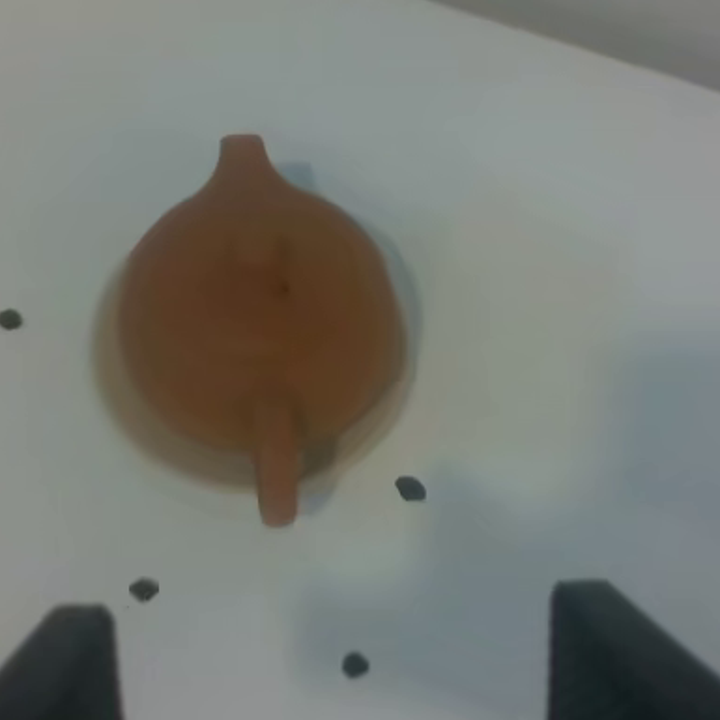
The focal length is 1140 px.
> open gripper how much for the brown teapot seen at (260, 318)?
About 10.0 cm.
